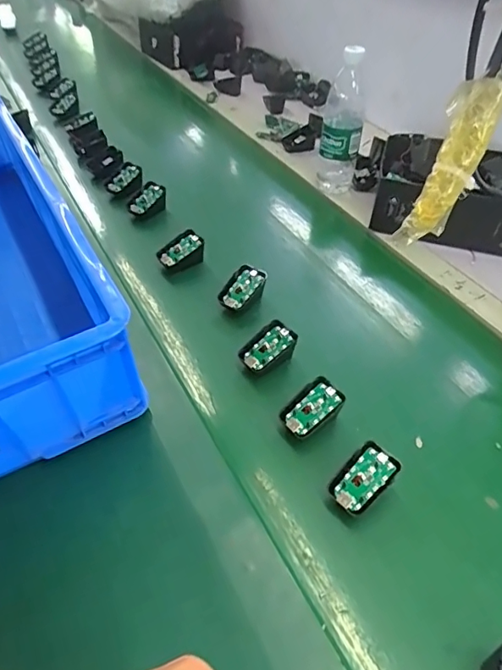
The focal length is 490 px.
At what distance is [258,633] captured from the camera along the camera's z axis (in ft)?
1.35

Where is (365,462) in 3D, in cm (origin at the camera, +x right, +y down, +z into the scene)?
(11.2, 12.5, 48.5)

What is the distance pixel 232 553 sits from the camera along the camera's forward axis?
1.455 ft

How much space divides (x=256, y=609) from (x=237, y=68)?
149.2 cm

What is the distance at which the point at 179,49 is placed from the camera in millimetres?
1453

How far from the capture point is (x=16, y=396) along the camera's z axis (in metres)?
0.42

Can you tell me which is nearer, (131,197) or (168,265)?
(168,265)

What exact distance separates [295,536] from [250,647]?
0.10 m

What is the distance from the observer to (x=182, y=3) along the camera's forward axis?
4.818 feet

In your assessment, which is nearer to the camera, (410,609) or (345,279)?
(410,609)

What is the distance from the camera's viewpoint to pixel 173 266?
28.76 inches

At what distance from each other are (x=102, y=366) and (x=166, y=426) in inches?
5.12

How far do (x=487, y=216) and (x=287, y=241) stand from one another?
1.012ft

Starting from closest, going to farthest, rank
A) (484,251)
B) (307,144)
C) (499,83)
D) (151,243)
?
(499,83), (484,251), (151,243), (307,144)

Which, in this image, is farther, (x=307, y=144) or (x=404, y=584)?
(x=307, y=144)

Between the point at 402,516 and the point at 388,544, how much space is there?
31 millimetres

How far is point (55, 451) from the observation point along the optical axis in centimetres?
50.6

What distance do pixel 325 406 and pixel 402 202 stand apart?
0.41m

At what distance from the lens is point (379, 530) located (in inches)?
18.72

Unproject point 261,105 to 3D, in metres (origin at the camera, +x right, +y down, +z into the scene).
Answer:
(0.027, -0.616, 1.328)

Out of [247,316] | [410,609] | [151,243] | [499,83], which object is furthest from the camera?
[151,243]

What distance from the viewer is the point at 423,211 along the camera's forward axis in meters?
0.21

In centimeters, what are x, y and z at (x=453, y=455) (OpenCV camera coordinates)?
(21.8, 12.9, 53.2)
